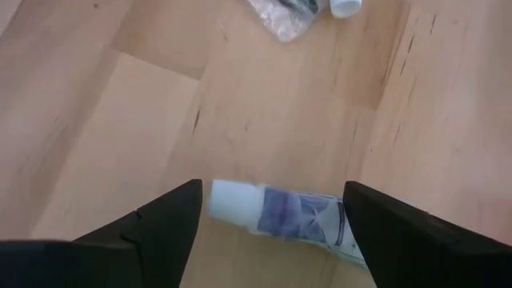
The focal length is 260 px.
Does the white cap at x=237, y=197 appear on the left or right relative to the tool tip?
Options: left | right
left
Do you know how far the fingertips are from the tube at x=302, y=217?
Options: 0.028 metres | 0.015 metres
0.015 metres
